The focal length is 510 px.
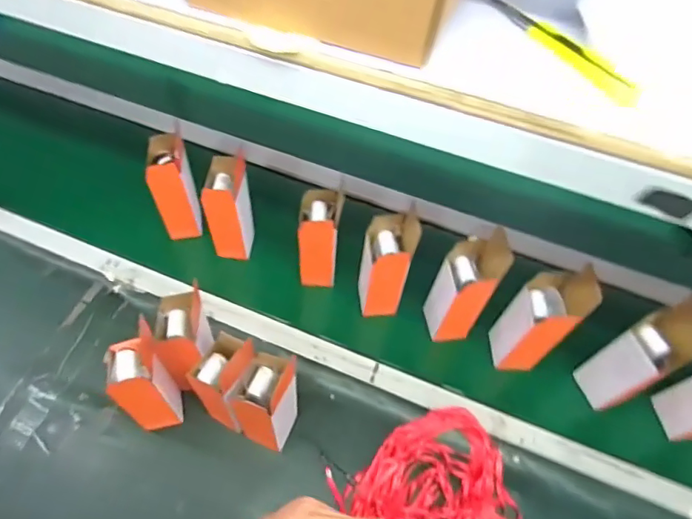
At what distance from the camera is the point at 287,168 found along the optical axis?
102.6 centimetres

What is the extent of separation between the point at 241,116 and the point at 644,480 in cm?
134.9

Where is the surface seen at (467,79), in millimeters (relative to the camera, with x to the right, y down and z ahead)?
(109, -163, 474)

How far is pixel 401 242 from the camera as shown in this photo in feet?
2.533

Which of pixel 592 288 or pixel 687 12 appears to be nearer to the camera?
pixel 687 12

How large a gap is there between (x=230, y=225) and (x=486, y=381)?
53.4cm

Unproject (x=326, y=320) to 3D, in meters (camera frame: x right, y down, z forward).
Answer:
(-0.043, 0.125, 1.047)

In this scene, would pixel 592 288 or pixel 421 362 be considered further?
pixel 421 362

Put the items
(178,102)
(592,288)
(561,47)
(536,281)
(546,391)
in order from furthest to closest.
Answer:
(178,102) > (546,391) > (536,281) > (592,288) > (561,47)

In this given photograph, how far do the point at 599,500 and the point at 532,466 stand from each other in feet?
0.315

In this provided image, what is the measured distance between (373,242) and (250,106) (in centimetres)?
97.9

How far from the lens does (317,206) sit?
788 mm

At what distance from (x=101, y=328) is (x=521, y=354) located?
67.4cm

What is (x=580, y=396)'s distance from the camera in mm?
863

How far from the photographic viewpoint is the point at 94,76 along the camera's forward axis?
147.8 cm

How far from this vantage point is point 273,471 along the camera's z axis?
745mm

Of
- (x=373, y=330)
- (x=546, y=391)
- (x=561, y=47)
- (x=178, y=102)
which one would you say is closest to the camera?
(x=561, y=47)

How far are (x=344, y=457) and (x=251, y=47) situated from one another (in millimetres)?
580

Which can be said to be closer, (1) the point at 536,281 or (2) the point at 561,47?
(2) the point at 561,47

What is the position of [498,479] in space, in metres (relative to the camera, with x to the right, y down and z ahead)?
(0.216, 0.315, 0.753)

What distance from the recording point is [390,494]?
0.724m

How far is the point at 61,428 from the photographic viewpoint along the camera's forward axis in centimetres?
74.7

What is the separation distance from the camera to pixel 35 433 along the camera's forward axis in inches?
29.31
